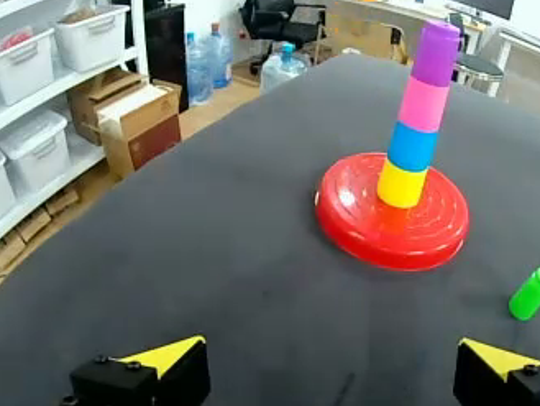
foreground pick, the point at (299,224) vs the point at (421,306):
point at (421,306)
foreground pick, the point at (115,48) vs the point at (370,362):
point at (370,362)
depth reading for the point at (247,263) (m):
0.322
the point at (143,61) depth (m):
1.595
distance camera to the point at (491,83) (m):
1.569
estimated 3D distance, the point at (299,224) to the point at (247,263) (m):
0.075
